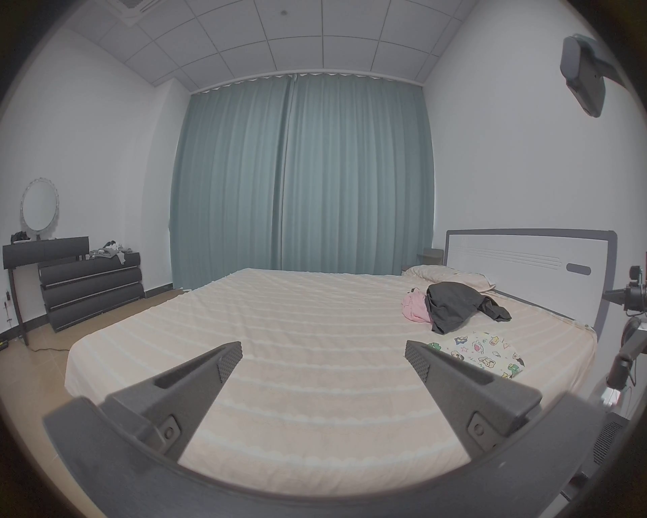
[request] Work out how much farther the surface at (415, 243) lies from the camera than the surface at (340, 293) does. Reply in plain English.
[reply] Around 3ft, I think.
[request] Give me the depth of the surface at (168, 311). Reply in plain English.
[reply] Roughly 2ft.
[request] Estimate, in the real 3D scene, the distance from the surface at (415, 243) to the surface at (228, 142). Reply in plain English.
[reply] Close to 8ft.
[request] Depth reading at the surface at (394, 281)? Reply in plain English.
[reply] 4ft, roughly.
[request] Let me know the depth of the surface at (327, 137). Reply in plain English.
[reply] Looks like 6ft.
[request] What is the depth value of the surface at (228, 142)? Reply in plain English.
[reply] It's 6ft away.
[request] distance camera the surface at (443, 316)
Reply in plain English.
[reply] 2ft, roughly.
